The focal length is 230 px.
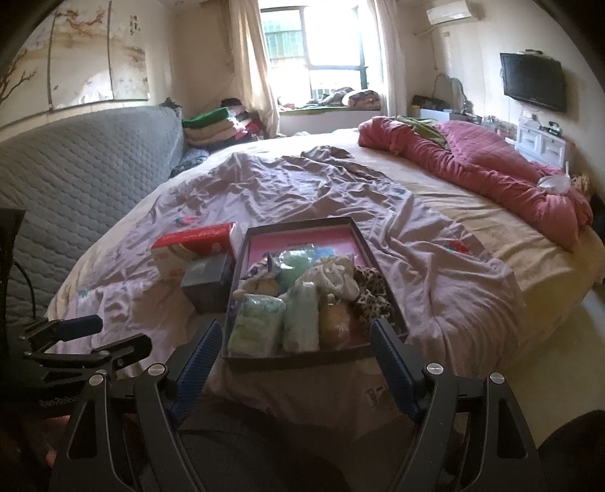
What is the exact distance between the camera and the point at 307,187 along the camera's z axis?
0.73 meters

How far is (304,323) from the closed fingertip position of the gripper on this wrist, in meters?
0.11

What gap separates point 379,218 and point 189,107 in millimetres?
2883

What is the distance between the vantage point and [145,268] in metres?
0.47

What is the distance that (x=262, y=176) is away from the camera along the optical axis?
0.84 metres

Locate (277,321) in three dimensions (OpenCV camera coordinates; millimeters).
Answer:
(-24, 74, 269)

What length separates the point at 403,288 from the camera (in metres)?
0.33

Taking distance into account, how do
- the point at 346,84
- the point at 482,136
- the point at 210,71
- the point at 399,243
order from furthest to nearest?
the point at 346,84, the point at 210,71, the point at 482,136, the point at 399,243

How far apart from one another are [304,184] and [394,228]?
396 millimetres

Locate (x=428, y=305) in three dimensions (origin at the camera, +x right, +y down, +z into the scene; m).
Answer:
(0.194, 0.069, 0.303)

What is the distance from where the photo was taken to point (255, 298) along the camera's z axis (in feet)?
0.93

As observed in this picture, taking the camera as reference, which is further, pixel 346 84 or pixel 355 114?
pixel 346 84

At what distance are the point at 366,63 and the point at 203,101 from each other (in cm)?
257.7

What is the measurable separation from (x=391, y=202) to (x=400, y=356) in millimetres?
571

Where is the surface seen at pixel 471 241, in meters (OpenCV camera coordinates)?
(0.349, -0.035, 0.376)

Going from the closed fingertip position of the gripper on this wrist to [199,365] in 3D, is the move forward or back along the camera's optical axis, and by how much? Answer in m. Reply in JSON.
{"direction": "back", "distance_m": 0.044}

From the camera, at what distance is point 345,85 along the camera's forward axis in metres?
2.92

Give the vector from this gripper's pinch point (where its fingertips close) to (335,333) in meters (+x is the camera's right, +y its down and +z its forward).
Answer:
(0.038, 0.042, 0.107)

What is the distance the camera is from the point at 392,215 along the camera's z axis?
1.642 ft

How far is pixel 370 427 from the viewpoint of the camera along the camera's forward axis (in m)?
0.25

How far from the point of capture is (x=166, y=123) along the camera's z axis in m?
1.33

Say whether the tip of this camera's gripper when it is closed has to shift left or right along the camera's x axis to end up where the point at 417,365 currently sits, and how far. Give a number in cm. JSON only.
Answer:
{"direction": "right", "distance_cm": 4.5}

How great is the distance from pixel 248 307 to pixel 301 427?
0.576ft

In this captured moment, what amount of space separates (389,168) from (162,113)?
1656mm

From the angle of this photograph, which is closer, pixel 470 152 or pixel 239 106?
pixel 470 152

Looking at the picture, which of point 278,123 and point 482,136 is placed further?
point 278,123

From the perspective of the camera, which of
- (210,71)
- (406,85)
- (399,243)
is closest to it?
(399,243)
